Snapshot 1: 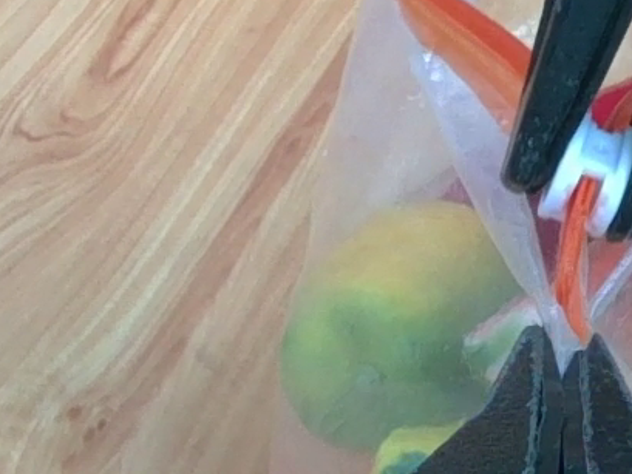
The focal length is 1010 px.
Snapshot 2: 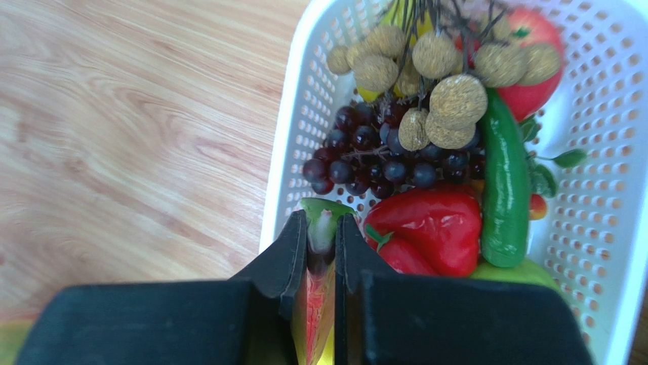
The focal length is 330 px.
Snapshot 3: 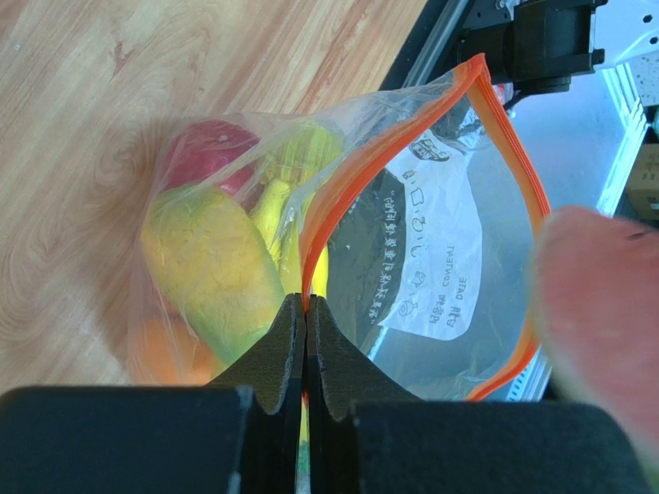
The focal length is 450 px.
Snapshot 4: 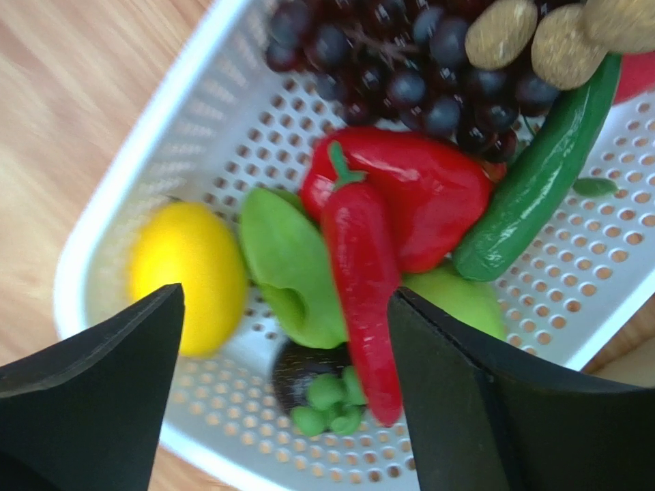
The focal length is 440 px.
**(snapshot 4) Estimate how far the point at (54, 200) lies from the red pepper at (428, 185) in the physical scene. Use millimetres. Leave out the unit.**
221

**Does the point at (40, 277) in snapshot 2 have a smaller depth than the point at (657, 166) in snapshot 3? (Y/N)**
Y

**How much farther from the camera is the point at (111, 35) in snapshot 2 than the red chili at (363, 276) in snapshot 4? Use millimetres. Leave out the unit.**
165

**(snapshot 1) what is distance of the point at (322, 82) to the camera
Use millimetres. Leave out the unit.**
472

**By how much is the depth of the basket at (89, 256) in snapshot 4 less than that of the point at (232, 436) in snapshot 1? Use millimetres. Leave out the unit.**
213

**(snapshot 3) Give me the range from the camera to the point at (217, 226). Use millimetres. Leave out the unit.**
230

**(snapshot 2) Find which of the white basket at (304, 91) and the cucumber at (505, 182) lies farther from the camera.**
white basket

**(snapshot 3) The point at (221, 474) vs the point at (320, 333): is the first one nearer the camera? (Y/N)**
Y

